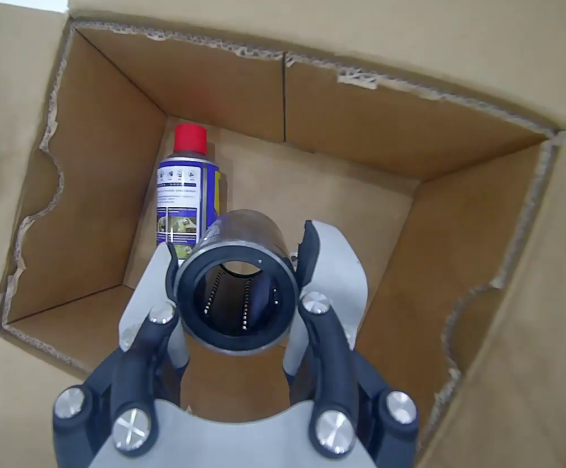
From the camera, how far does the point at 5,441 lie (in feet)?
0.501

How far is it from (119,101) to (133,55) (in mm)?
53

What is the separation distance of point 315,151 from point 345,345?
0.835 feet

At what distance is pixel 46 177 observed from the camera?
174mm

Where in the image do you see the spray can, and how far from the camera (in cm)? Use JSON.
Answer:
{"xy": [180, 196], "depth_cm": 22.9}

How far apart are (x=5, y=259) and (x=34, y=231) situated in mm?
27

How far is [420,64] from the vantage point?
143 mm

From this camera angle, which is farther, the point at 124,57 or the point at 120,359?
the point at 124,57

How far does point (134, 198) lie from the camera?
28.4cm

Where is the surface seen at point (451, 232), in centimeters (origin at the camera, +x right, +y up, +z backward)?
(12.3, 0.1, -21.1)

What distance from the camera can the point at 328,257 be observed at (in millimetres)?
98

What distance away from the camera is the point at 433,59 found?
142 millimetres

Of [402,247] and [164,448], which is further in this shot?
[402,247]

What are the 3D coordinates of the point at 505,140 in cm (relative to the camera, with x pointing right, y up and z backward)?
(12.9, 5.4, -16.6)

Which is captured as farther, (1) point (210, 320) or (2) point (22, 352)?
(2) point (22, 352)

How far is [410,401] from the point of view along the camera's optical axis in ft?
0.237

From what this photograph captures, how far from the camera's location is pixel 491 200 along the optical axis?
179mm

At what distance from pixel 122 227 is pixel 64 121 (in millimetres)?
132

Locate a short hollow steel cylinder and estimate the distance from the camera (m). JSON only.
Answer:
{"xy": [238, 297], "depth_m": 0.126}
